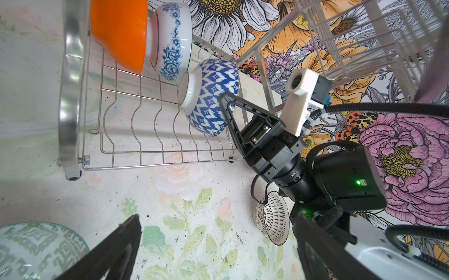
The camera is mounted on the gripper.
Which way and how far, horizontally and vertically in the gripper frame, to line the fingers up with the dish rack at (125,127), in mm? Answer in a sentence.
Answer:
To center the dish rack at (125,127) on the tool axis, the gripper moves 158 mm to the left and 24 mm down.
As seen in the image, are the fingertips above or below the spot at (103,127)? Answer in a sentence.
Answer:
In the image, the fingertips are below the spot at (103,127).
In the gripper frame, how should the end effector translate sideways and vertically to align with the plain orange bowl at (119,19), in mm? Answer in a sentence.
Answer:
The sideways and vertical offset from the gripper's axis to the plain orange bowl at (119,19) is 112 mm to the left and 117 mm up.
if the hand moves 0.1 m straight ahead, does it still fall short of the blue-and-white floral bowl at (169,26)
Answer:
Yes
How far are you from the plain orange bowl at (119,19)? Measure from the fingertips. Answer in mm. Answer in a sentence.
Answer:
The separation between the fingertips and the plain orange bowl at (119,19) measures 227 mm.
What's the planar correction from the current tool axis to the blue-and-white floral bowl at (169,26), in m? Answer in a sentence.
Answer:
The sideways and vertical offset from the gripper's axis to the blue-and-white floral bowl at (169,26) is 0.065 m to the left and 0.115 m up.
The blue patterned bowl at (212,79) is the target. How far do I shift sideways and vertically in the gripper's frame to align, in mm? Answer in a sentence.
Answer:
To center the blue patterned bowl at (212,79) on the tool axis, the gripper moves 5 mm to the left and 57 mm up.
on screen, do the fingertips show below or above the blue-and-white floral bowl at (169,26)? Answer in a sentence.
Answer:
The fingertips appear below the blue-and-white floral bowl at (169,26) in the photo.
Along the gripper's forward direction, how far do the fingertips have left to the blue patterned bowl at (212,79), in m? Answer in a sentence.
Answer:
Moving straight along its axis, the tool tip reaches the level of the blue patterned bowl at (212,79) after 0.150 m.
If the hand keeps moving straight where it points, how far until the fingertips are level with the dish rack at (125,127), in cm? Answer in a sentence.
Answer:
The fingertips would draw level with the dish rack at (125,127) after a forward move of 18.9 cm.
